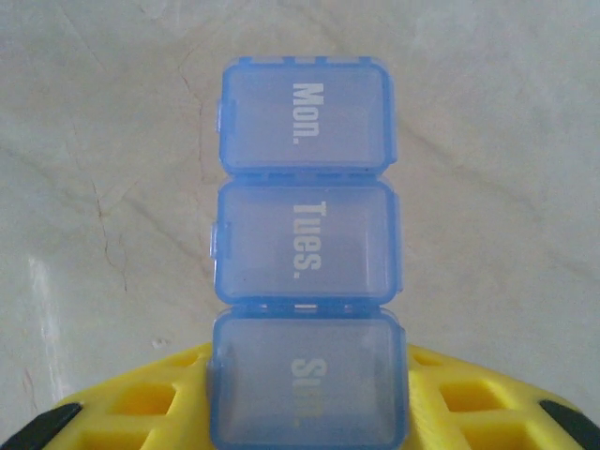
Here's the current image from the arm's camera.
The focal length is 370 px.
| estimated depth of point x=100, y=175 | 0.239 m |
| relative depth point x=453, y=22 wrt point x=108, y=330 | 0.099 m |
| estimated 3D distance, point x=108, y=330 to point x=56, y=70 | 0.185 m |
| camera-nearest of point x=65, y=137 and point x=536, y=409 | point x=536, y=409 |
| point x=56, y=70 distance to camera | 0.257 m |
| point x=262, y=313 distance from viewpoint | 0.078 m |
